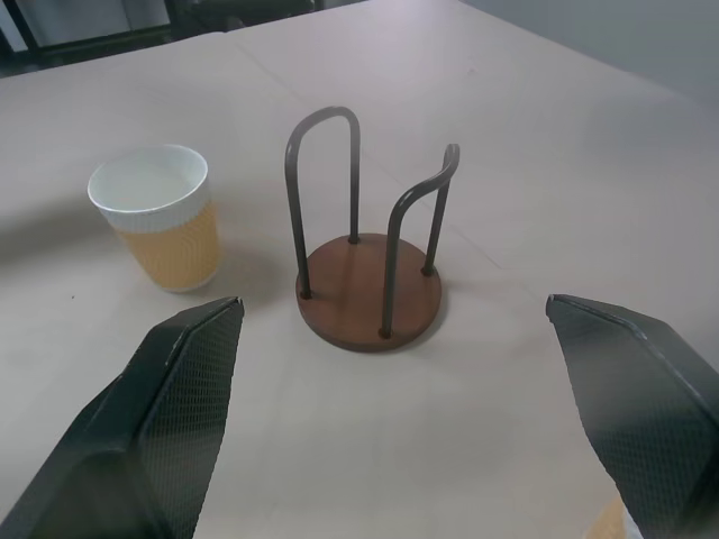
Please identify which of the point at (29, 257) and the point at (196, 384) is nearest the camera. the point at (196, 384)
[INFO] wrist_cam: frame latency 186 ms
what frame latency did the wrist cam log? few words 186 ms
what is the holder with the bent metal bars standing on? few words on a pale table
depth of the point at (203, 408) 3.0 in
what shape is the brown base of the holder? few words round flat disc
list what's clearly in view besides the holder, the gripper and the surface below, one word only cup
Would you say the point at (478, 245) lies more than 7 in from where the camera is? yes
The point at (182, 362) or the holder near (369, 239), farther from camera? the holder near (369, 239)
